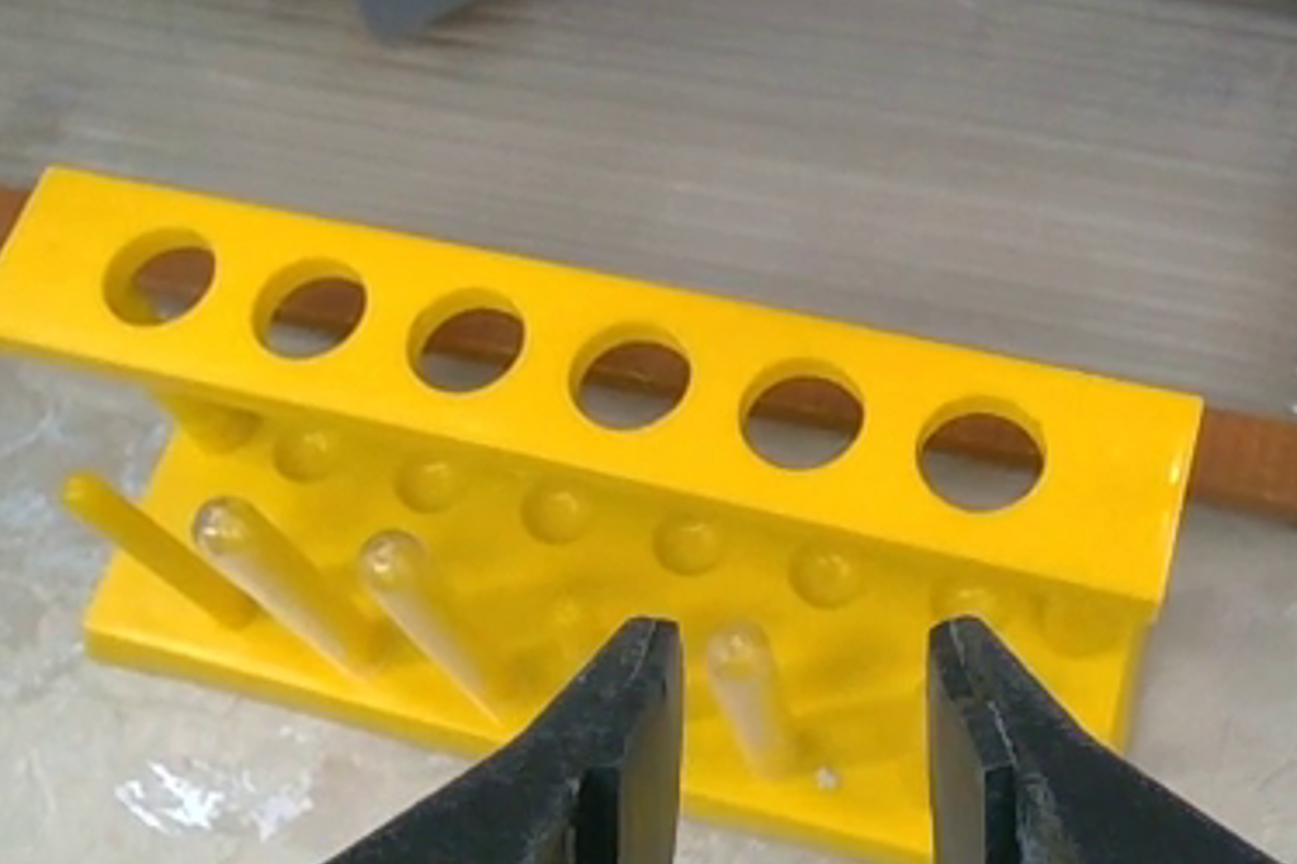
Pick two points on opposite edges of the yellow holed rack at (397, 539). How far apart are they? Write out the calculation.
Physical size ≈ 22.8 cm
Opposite edges: (173, 445), (1139, 650)
Size in pixels = √((1139 - 173)² + (650 - 445)²) = 988 px
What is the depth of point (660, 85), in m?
0.402
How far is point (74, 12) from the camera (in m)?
0.418
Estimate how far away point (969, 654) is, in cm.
13.1
